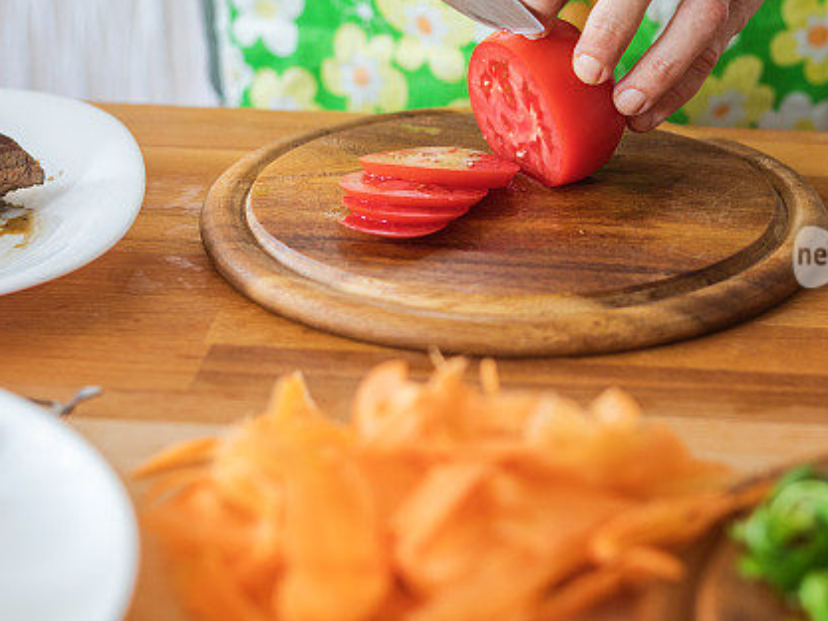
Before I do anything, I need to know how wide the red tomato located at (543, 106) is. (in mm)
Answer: 76
